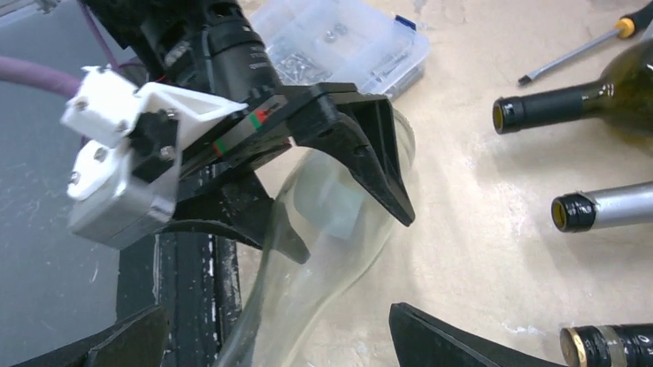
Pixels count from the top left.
> Suppose a sheet of paper hides the photo's left half. Would most of the dark bottle at pixel (602, 348) be hidden?
no
> Of right or left, which half of the picture lacks the wine bottle at pixel (612, 99)?
left
> A hand reaching in from which edge of the photo is less likely to knock the wine bottle at pixel (612, 99), right or left?
left
